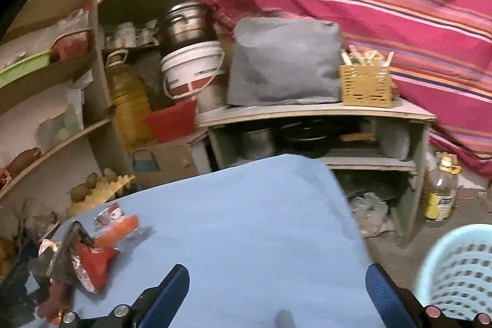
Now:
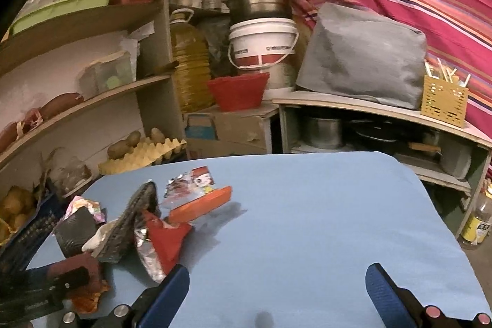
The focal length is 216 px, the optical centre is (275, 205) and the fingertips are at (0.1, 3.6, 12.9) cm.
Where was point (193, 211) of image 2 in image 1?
[111, 237]
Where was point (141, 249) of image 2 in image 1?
[79, 270]
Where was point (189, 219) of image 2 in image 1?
[109, 244]
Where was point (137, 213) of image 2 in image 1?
[70, 244]
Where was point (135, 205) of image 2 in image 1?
[67, 238]
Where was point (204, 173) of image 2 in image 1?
[116, 208]
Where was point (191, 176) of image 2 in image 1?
[108, 212]
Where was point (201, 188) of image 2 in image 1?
[116, 219]
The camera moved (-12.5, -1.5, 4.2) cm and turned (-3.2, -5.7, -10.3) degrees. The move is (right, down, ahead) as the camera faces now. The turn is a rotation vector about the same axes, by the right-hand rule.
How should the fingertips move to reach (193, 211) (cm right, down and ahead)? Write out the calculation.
Match in image 1: (111, 237)
Lens distortion: too large to triangulate
Depth by eye ≈ 22.5 cm
Right of the camera ≈ -9.0 cm
Down from the camera ≈ 0.6 cm
Offset = (right, down, depth) − fingertips = (-9.0, 0.6, 22.5) − (0.1, 3.6, 12.9) = (-9.1, -3.0, 9.6) cm
Between the fingers? no
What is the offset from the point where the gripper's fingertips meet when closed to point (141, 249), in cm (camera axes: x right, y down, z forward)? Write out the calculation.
Match in image 1: (79, 270)
Lens distortion: too large to triangulate
Depth by eye ≈ 16.7 cm
Right of the camera ≈ -12.1 cm
Down from the camera ≈ 3.9 cm
Offset = (right, down, depth) − fingertips = (-12.1, 3.9, 16.7) − (0.1, 3.6, 12.9) = (-12.2, 0.3, 3.8) cm
Between the fingers? no
